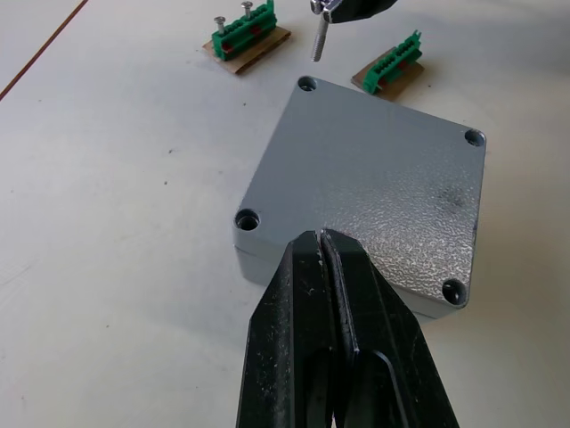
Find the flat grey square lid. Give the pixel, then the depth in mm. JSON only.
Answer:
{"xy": [373, 177], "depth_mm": 117}

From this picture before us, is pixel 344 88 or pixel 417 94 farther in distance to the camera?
pixel 417 94

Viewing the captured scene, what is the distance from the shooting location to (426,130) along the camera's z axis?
0.130 m

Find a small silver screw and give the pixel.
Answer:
(316, 41)

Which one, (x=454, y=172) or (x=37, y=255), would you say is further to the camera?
(x=37, y=255)

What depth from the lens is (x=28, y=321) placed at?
0.473ft

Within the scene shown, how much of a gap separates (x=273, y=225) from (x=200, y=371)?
75 mm

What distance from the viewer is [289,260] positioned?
8.1cm

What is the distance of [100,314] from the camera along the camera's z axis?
5.80 inches

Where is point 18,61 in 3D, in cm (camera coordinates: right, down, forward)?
(-15.6, -8.9, 20.2)

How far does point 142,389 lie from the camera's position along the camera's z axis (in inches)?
5.40

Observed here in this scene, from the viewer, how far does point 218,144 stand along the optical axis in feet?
0.621

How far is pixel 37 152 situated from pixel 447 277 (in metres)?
0.196

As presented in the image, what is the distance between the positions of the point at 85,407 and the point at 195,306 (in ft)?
0.179

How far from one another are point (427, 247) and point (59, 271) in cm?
15.2

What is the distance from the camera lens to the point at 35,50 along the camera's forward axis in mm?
207

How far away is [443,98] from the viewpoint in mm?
215

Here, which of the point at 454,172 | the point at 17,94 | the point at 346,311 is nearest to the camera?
the point at 346,311

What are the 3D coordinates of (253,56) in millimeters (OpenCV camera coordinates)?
(-19, -96, 213)
